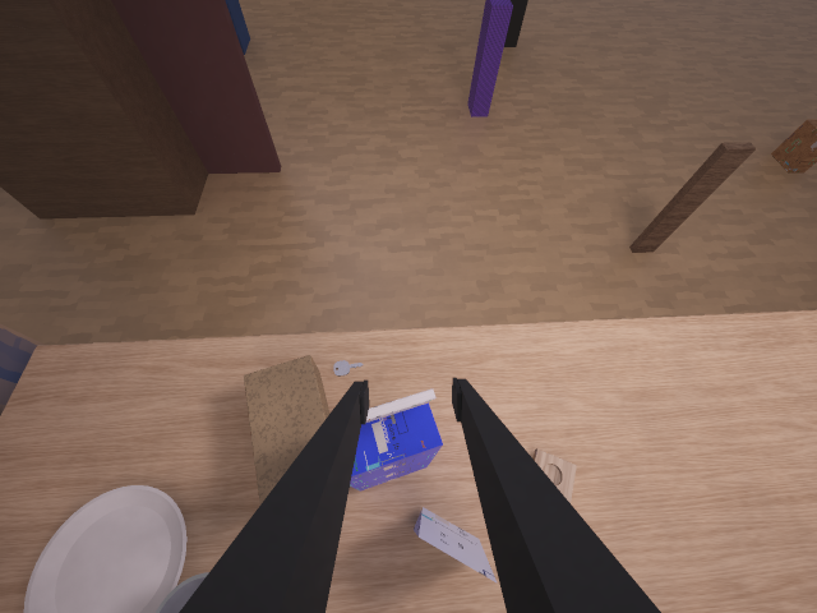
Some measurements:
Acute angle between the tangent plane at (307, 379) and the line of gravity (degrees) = 90
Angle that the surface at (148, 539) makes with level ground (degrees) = 0
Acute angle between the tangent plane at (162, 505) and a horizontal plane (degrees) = 26
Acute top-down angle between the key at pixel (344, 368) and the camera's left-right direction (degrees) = 11
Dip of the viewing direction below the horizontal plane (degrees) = 60
